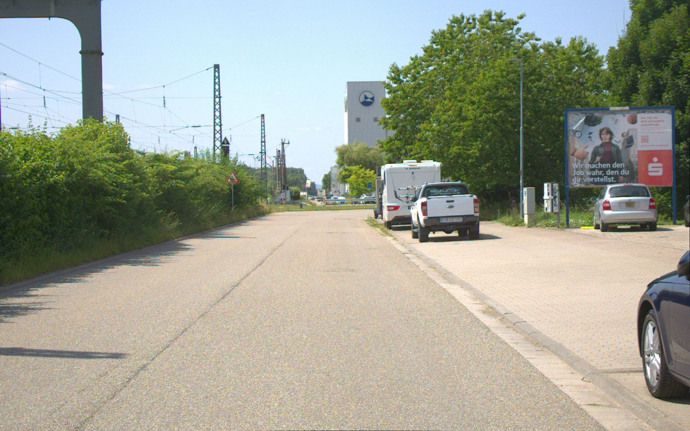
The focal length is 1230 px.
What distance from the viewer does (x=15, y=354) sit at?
11.5 metres

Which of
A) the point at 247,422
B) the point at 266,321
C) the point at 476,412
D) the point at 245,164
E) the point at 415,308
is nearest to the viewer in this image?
the point at 247,422

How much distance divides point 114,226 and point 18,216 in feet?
29.8

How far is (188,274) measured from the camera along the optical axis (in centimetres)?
2277

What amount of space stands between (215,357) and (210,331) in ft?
6.81

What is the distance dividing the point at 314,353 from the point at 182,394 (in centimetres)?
258

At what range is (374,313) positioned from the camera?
15499 millimetres

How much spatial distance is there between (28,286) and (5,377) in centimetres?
959

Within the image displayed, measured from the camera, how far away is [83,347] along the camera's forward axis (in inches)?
472

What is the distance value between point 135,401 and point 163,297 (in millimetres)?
8579

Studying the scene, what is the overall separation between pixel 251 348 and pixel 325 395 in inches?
111

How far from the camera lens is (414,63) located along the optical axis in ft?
204

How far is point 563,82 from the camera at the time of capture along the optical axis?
58323 millimetres

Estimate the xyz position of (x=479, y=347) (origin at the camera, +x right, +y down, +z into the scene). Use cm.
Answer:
(136, 134, 1215)

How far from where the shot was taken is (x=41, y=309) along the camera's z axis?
1585 centimetres

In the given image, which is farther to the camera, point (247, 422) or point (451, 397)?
point (451, 397)

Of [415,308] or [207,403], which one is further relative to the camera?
[415,308]

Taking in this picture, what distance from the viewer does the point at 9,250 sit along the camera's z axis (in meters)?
20.5

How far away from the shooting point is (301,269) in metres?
24.4

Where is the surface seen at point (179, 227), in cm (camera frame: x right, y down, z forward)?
(-513, 50, 3867)

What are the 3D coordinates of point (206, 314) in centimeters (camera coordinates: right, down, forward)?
(-169, 127, 1525)

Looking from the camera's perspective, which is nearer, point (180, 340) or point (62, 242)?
point (180, 340)

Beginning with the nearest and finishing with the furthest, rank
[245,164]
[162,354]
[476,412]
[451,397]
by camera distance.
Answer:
[476,412] → [451,397] → [162,354] → [245,164]
